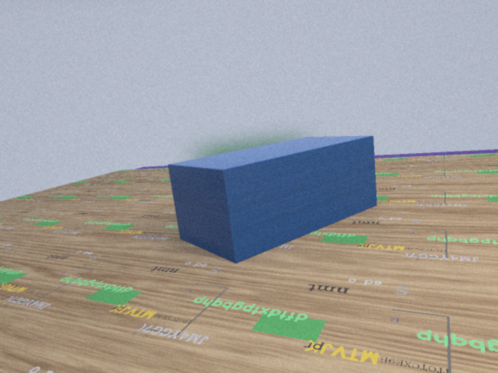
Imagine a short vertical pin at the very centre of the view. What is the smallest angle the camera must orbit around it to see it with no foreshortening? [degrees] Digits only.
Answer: 12
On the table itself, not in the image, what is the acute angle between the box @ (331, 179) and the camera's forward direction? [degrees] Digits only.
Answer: 54
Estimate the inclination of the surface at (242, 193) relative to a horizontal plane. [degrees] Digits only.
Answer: 90
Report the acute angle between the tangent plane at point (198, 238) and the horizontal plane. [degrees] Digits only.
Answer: 90
